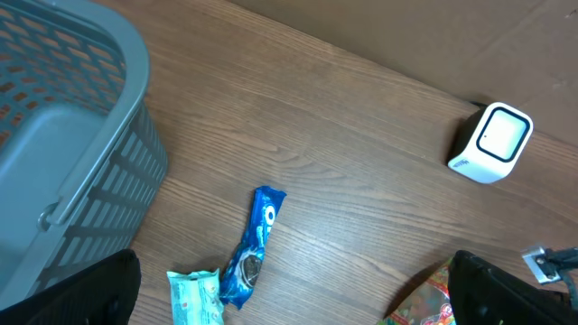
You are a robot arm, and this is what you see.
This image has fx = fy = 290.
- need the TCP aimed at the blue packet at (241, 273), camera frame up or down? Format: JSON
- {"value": "down"}
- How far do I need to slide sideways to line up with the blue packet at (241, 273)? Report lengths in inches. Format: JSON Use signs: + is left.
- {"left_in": 2.9}
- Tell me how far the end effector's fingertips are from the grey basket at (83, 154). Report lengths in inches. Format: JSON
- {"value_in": 8.1}
